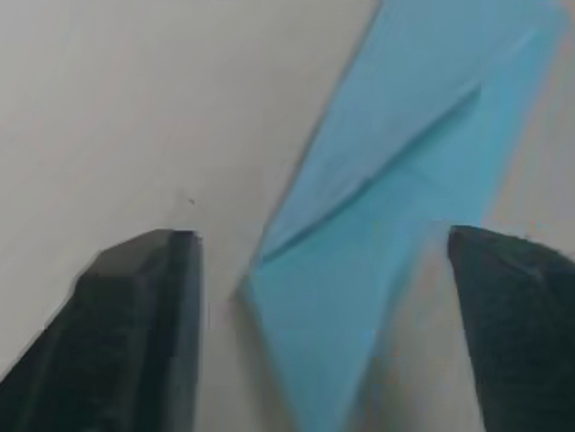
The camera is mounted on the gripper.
more distant of the spot at (499, 137) / the spot at (156, 345): the spot at (499, 137)
more distant of the spot at (321, 301) / the spot at (517, 286): the spot at (321, 301)
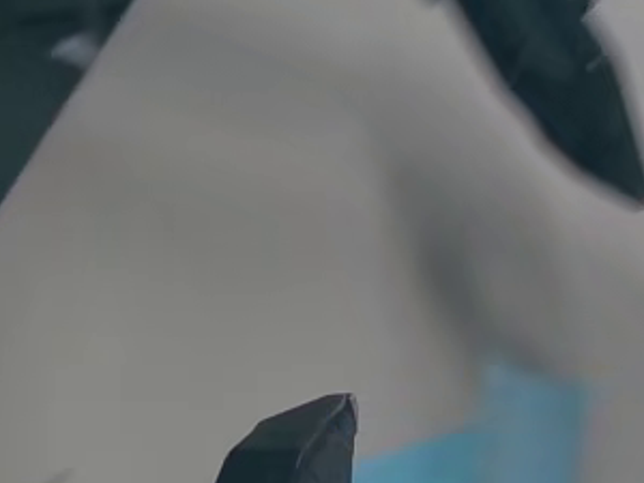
more distant of the spot at (406, 183) / the spot at (338, 368): the spot at (406, 183)
more distant of the spot at (127, 31) / the spot at (16, 473): the spot at (127, 31)
